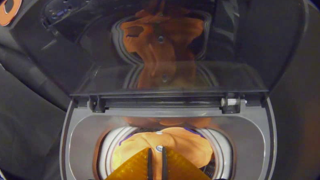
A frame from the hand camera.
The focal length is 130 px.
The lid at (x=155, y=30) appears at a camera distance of 11.1 centimetres.
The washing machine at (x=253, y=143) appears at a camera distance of 15.1 centimetres.
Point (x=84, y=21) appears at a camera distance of 9.6 centimetres.
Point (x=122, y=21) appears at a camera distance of 10.3 centimetres.
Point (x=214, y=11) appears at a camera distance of 8.6 centimetres.
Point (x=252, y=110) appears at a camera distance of 16.7 centimetres.
